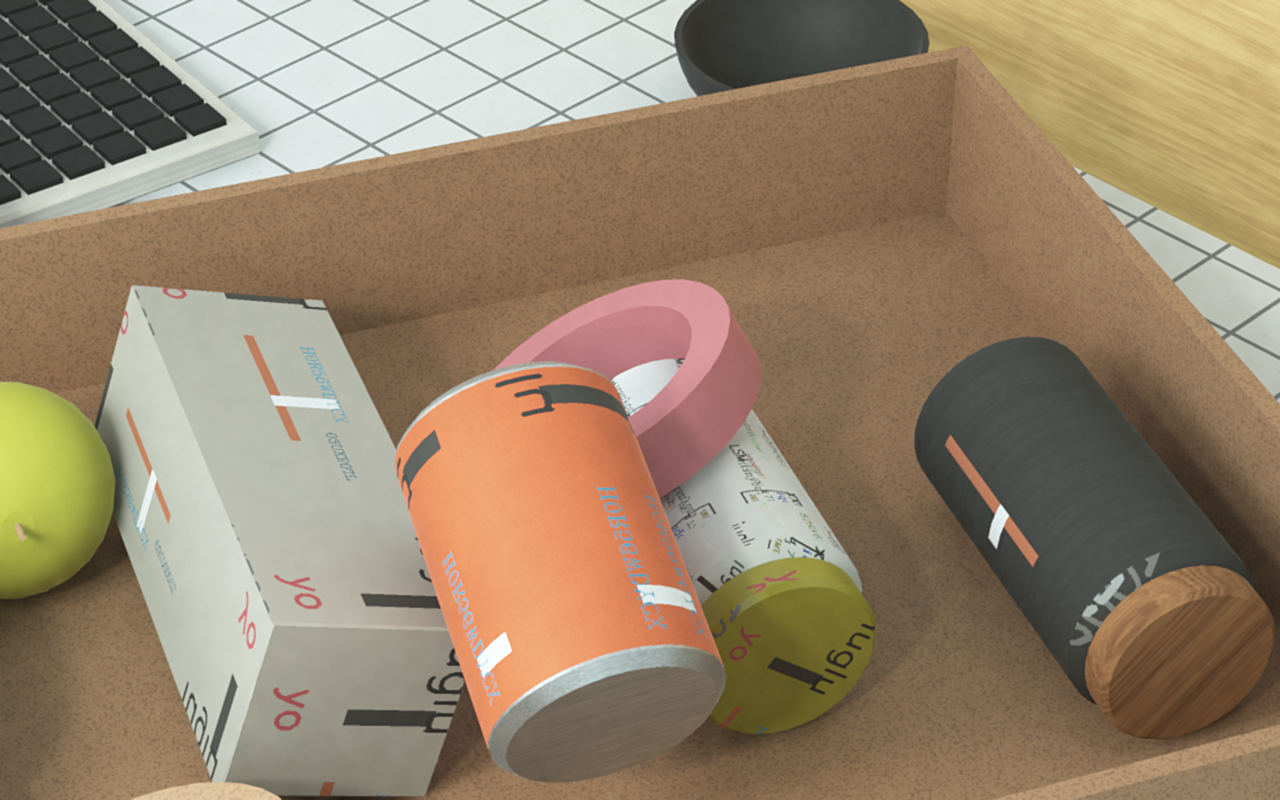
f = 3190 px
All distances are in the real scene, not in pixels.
The estimated distance from the point at x=1173, y=399 to the point at x=79, y=345 is 15.9 in.
Measured from the camera, the can at x=557, y=573 is 36.6 in away.
Relative to the camera, the point at x=393, y=346 is deeper than the box at x=276, y=546 by 9.0 in.
Between the point at x=443, y=226 and the jar at x=1094, y=538, the one lying at greater depth is the point at x=443, y=226.
Relative to the camera, the point at x=1173, y=399 sits at a depth of 44.7 in.
A straight line from the box at x=276, y=546 to the jar at x=1094, y=538 would be 10.4 in long.
Looking through the camera, the point at x=79, y=345 is about 46.9 in away.
From where the picture was taken, the point at x=1169, y=368 is about 44.6 in away.
